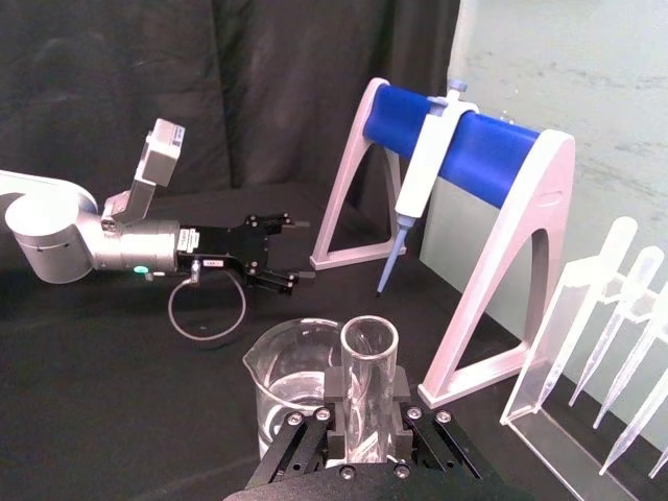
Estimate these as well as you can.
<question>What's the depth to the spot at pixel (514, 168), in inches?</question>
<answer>13.8 inches</answer>
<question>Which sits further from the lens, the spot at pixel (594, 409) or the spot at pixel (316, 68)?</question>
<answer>the spot at pixel (316, 68)</answer>
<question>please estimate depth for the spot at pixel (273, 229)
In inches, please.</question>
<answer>19.4 inches</answer>
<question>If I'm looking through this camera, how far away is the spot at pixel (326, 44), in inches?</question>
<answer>31.9 inches</answer>
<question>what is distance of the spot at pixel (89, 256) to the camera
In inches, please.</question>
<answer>16.4 inches</answer>
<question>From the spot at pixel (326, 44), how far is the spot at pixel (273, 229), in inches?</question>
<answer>19.7 inches</answer>
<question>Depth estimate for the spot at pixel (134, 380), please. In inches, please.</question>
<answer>16.7 inches</answer>
